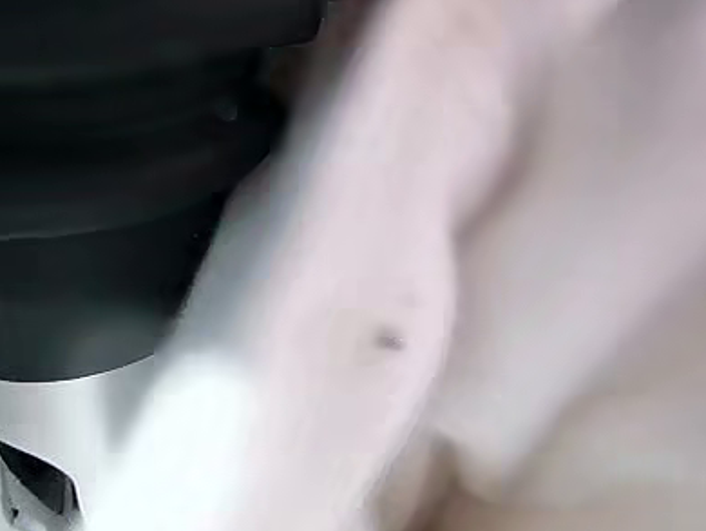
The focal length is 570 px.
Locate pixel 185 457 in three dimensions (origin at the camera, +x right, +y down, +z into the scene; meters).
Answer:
(-0.020, 0.023, 0.068)

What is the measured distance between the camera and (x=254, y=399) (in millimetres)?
69

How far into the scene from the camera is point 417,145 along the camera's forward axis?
0.08m

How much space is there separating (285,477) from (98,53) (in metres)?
0.05

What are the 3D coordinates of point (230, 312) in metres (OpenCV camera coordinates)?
(-0.014, 0.006, 0.068)

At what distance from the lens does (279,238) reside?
0.07 meters

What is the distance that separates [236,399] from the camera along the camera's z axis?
6.8 centimetres

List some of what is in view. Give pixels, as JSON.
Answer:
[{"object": "white cloth", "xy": [567, 287]}]

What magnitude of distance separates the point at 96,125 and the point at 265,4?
0.02 m

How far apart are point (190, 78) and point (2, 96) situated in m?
0.02

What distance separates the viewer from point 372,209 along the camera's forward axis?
0.07 meters

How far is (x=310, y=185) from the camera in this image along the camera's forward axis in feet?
0.22

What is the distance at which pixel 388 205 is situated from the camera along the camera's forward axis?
0.07 m

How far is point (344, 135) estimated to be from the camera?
6.7 cm
